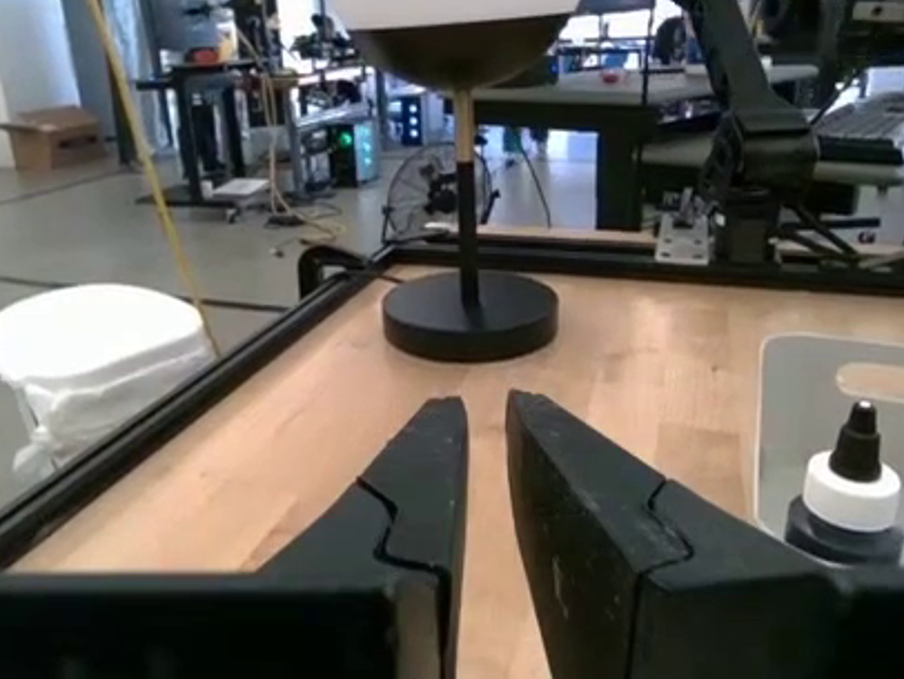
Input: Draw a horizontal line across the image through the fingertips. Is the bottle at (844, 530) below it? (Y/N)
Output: Y
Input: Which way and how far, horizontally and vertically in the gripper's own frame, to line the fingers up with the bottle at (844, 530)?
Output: 5.1 inches to the right / 3.9 inches down
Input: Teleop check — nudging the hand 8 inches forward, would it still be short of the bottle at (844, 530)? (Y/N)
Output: N
